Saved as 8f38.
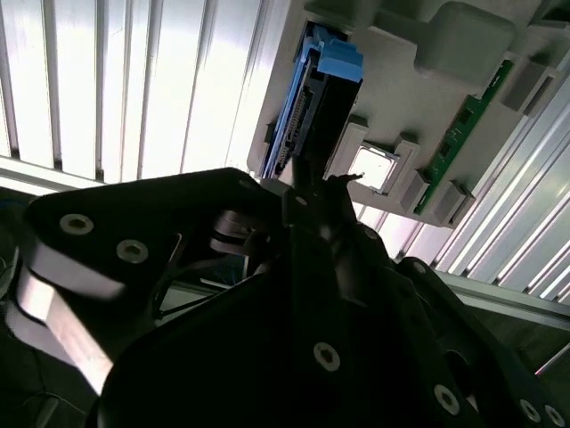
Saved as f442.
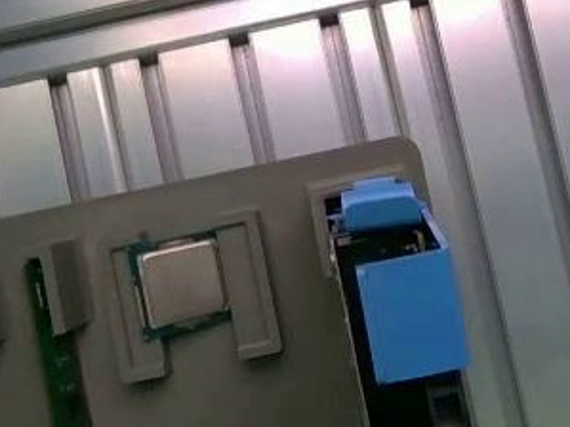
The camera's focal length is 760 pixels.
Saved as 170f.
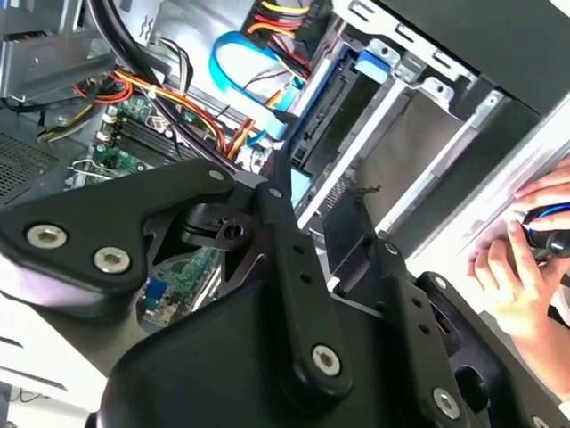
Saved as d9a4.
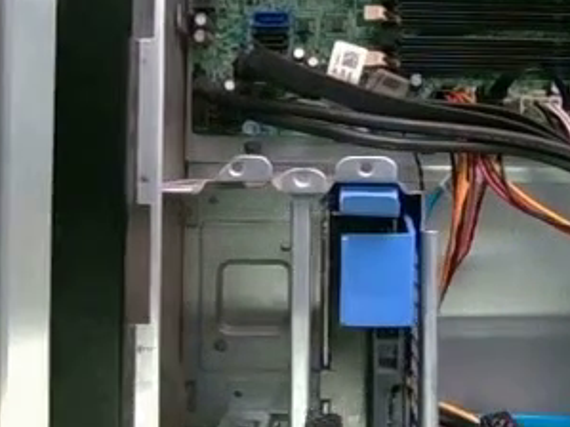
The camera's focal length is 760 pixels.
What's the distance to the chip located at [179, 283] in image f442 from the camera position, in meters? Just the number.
0.311
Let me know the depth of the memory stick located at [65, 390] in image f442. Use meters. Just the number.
0.311
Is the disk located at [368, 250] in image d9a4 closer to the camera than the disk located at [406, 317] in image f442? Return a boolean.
False
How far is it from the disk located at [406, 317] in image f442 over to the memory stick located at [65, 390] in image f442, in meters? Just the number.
0.189
